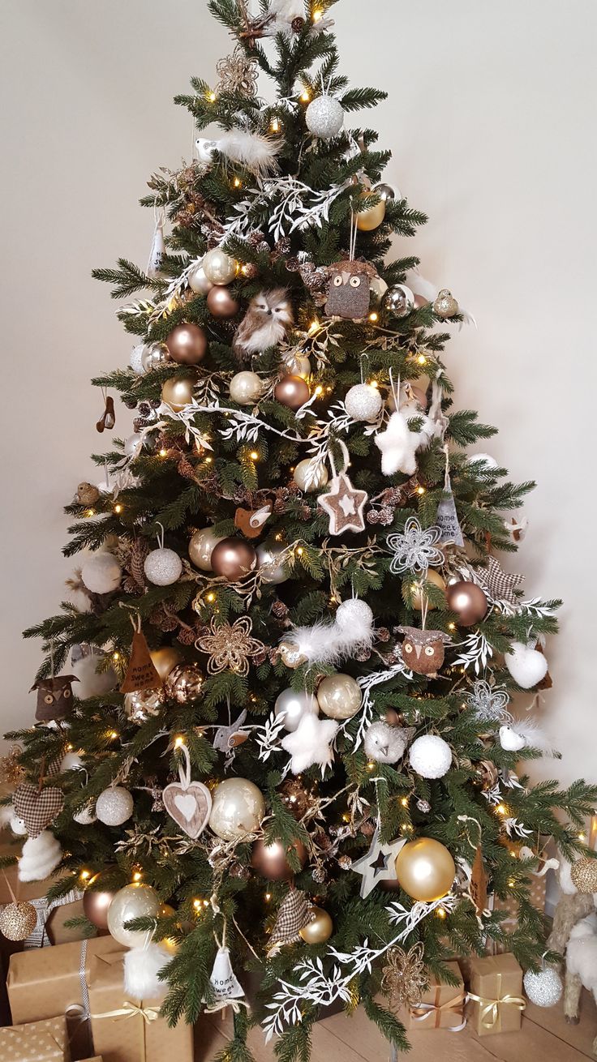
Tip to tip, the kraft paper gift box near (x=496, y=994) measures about 0.147 m.
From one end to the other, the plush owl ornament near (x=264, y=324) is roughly 0.143 m.
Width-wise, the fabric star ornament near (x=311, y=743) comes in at 0.100 m.
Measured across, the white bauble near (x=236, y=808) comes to 0.104 m.
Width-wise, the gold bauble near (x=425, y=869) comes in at 0.094 m.
